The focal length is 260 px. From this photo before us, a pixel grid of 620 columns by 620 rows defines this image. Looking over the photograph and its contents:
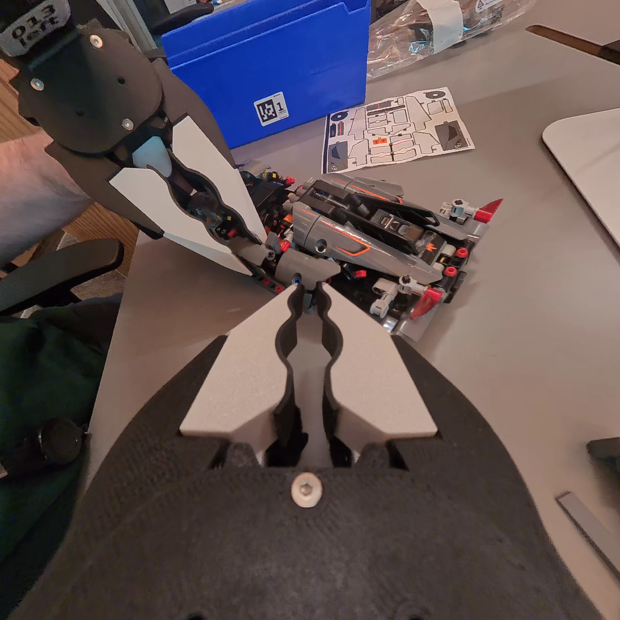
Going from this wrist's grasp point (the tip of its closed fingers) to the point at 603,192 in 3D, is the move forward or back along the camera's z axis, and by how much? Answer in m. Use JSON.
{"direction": "forward", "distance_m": 0.051}

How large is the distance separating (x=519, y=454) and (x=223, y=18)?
63.9 centimetres

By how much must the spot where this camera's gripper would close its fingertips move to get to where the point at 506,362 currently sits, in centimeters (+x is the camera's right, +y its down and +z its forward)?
(12.2, 4.7, 0.9)

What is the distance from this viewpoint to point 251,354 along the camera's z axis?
8.6cm

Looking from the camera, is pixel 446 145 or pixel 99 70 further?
pixel 446 145

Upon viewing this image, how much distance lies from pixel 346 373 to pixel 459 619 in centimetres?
5.0

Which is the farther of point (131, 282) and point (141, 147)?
point (131, 282)

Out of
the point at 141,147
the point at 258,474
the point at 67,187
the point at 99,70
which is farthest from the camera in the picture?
the point at 67,187

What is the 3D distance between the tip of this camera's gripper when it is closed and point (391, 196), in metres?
0.086

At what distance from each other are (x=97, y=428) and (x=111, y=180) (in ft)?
0.596

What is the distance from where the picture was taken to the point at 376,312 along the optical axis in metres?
0.159

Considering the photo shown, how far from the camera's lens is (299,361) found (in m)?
0.193

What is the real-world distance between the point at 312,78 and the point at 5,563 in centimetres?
50.5

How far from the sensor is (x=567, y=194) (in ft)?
0.703

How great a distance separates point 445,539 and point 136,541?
0.051 metres

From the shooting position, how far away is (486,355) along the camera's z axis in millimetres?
167

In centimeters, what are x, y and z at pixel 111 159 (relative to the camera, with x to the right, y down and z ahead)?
(-12.7, -9.6, 16.7)

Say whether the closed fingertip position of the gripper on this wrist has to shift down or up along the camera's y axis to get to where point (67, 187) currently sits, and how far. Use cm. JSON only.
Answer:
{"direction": "up", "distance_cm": 8.7}

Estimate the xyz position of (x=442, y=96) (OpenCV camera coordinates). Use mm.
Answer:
(169, -273, 332)

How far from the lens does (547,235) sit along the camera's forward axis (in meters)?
0.200

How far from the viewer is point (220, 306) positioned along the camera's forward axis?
0.779 feet

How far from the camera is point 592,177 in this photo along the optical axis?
0.213m

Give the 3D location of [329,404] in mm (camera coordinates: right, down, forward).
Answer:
(5, 26, 73)

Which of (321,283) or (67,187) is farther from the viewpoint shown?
(67,187)

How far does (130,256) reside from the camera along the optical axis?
636 millimetres

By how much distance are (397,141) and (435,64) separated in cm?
19.8

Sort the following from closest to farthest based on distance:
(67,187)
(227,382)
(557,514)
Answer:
(227,382) → (557,514) → (67,187)
